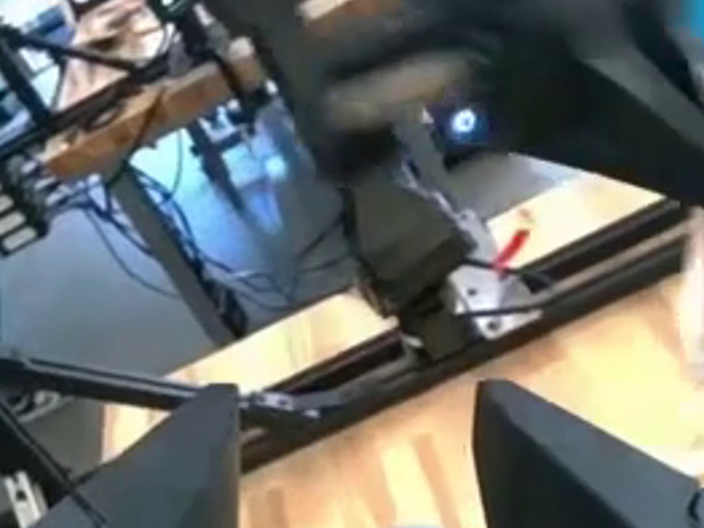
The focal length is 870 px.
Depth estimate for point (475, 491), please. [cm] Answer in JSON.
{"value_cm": 64.8}
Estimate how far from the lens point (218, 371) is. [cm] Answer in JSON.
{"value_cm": 88.6}
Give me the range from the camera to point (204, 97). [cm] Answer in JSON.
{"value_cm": 164.6}
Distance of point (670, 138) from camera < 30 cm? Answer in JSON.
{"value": true}
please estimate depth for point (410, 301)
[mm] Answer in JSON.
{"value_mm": 718}
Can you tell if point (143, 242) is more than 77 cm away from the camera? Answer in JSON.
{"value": true}
